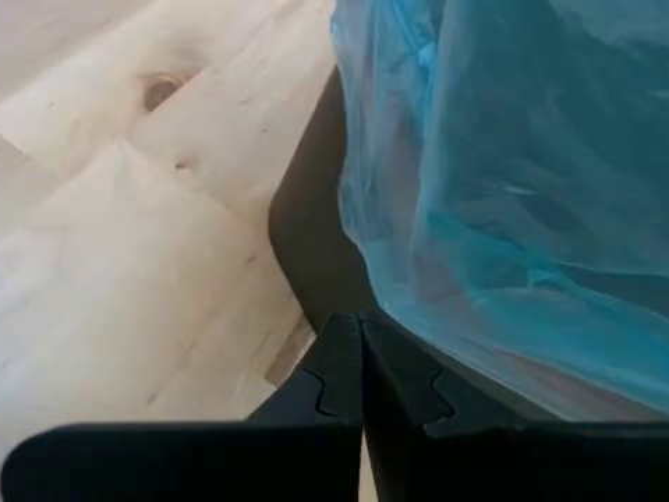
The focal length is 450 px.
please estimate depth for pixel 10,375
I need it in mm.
161 millimetres.
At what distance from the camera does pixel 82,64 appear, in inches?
8.5 inches.
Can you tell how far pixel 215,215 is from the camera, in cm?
22.3 centimetres.
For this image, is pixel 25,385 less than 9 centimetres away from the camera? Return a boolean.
False
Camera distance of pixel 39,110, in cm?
19.8 centimetres.
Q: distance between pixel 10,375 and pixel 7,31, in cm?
15.7 centimetres.
